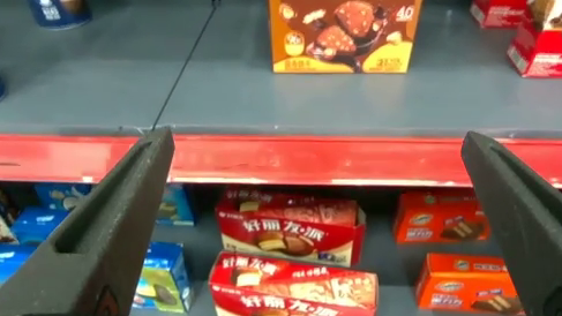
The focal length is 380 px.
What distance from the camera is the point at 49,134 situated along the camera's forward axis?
13.23 inches

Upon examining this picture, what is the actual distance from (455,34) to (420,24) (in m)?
0.05

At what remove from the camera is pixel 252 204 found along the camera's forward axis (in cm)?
66.8

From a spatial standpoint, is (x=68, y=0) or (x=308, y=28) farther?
(x=68, y=0)

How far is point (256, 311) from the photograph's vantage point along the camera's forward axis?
1.929ft

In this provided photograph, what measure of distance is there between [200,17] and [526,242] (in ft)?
1.66

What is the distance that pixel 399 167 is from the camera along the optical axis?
1.025 ft

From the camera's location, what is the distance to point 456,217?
68.4 cm

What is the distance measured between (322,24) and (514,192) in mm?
288

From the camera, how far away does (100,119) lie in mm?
338

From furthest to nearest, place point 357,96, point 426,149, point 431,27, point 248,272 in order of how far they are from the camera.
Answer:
point 248,272 > point 431,27 > point 357,96 > point 426,149

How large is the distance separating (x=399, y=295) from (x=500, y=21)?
18.15 inches

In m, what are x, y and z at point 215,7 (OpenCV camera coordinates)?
(-0.095, -0.219, 0.547)

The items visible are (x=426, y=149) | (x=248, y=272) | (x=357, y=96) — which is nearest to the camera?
(x=426, y=149)

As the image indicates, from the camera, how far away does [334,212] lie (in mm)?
640

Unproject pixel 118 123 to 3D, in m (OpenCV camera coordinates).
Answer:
(-0.140, -0.030, 0.331)

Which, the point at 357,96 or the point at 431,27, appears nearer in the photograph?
the point at 357,96

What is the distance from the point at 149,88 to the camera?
37.5 centimetres

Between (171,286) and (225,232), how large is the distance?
0.472ft

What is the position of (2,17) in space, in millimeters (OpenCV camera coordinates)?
(-387, -196, 531)

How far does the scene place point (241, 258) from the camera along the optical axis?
0.59 meters

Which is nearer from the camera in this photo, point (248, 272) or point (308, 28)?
point (308, 28)

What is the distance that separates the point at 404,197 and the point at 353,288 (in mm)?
218
